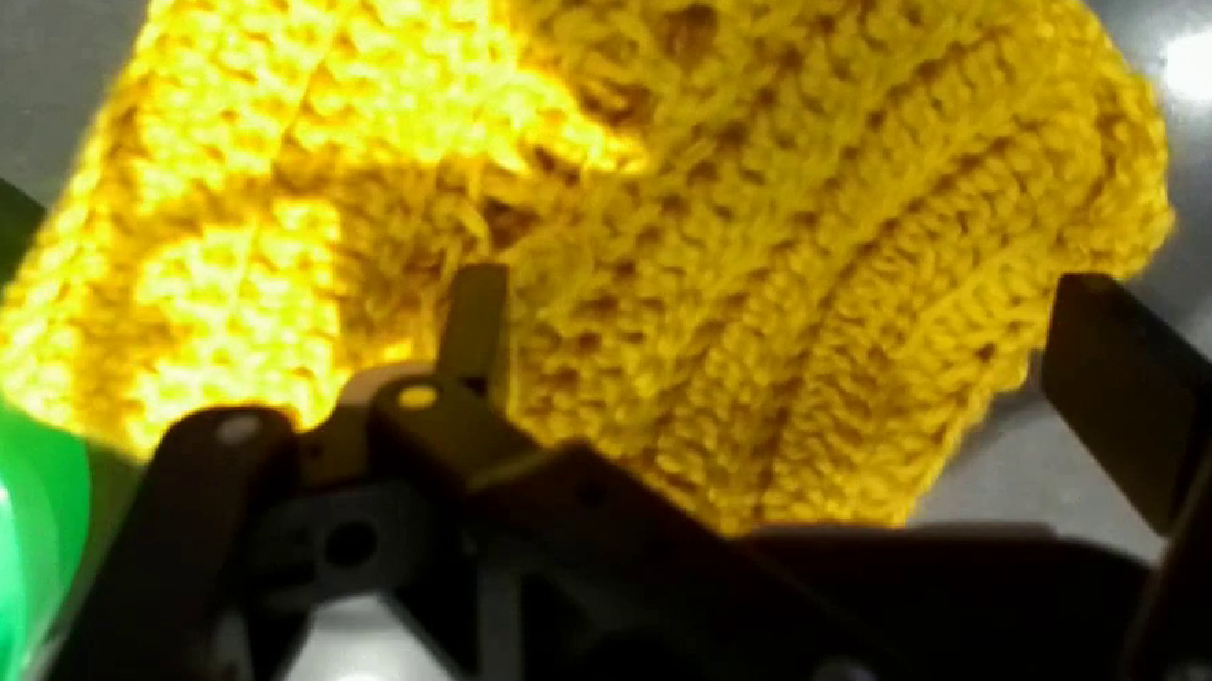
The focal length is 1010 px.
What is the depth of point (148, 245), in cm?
16.4
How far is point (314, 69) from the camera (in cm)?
16.1
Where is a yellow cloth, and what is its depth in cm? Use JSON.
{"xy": [613, 104], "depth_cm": 16.5}
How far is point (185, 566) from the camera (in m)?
0.088
